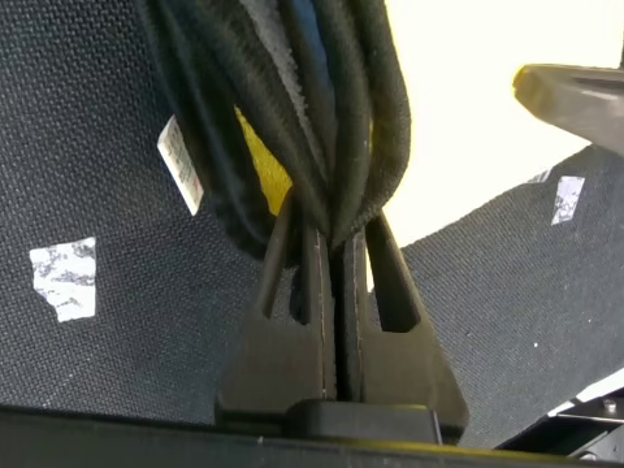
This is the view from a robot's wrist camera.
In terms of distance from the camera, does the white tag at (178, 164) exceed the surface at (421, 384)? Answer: Yes
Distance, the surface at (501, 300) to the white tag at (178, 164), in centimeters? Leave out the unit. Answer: 18.8
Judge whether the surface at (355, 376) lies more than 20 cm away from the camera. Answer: No
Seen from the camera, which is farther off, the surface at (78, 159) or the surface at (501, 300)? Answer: surface at (501, 300)
